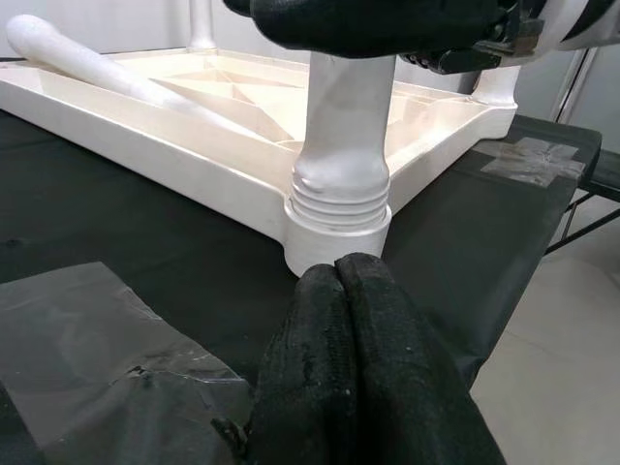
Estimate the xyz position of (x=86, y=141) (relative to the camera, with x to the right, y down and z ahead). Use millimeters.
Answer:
(-179, -69, 305)

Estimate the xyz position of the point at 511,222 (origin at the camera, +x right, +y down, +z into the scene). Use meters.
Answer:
(0.143, -0.006, 0.290)

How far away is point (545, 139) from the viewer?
0.483m

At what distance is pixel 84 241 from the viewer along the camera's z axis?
21.7 cm

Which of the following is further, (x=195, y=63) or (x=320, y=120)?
(x=195, y=63)

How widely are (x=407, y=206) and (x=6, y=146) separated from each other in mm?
323

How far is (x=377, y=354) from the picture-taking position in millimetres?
62

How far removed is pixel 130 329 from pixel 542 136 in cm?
51.6

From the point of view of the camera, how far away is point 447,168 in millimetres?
372

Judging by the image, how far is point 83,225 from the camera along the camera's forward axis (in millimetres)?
231

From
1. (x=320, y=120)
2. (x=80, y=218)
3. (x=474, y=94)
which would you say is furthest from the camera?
(x=474, y=94)

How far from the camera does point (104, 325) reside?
16.6cm

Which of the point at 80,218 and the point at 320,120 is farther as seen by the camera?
the point at 80,218

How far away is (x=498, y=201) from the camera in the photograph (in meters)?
0.319

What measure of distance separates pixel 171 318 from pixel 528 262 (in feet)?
0.692

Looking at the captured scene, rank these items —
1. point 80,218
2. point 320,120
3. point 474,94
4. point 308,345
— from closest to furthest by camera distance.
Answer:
point 308,345 < point 320,120 < point 80,218 < point 474,94

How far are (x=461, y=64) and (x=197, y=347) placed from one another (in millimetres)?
149

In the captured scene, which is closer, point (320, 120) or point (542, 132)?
point (320, 120)

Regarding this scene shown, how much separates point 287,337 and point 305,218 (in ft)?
0.390

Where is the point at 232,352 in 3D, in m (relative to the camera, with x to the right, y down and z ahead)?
(-0.034, 0.050, 0.161)

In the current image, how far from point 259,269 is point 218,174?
64 mm

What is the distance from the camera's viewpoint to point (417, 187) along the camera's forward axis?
29.5 cm

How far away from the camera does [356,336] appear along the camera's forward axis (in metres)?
0.067
